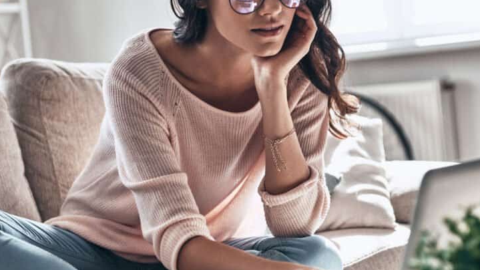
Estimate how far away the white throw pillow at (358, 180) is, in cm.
242.6
